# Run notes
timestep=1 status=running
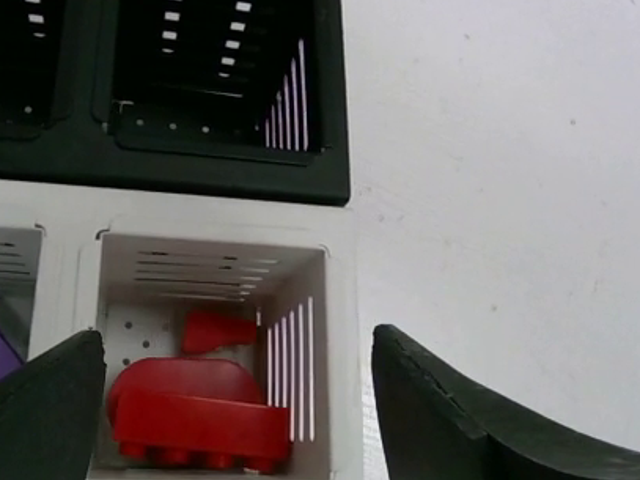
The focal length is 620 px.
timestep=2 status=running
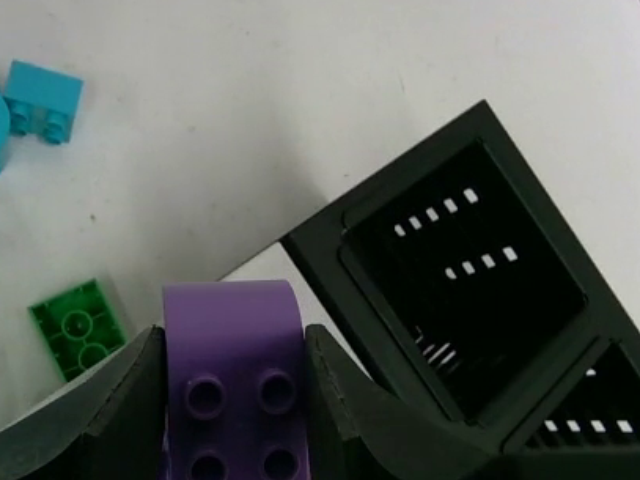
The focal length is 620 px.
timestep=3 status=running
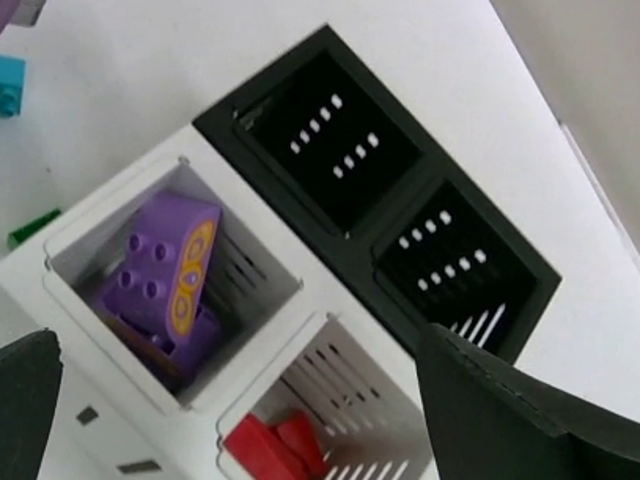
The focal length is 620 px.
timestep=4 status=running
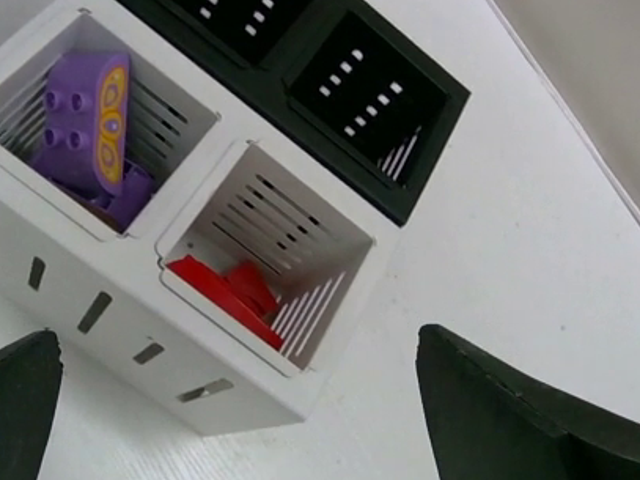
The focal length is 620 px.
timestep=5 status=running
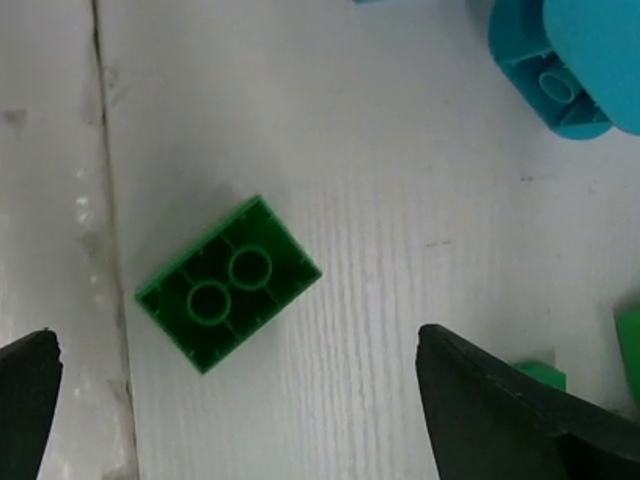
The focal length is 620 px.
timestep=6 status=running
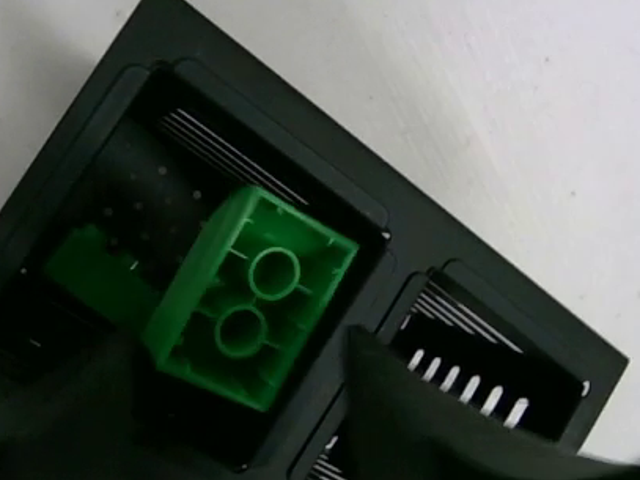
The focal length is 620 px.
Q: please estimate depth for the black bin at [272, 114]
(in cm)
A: 15.5
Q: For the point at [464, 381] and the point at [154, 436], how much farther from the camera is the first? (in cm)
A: 10.0
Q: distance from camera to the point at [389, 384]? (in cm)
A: 10.5
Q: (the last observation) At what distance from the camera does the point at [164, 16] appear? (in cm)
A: 14.2
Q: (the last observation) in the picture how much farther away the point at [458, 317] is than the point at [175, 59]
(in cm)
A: 6.9
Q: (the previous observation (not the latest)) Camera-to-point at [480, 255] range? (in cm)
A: 22.8
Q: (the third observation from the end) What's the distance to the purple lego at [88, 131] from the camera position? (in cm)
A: 25.8
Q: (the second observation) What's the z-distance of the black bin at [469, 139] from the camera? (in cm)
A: 23.9
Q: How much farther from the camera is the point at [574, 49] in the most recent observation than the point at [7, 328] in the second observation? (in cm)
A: 9.5
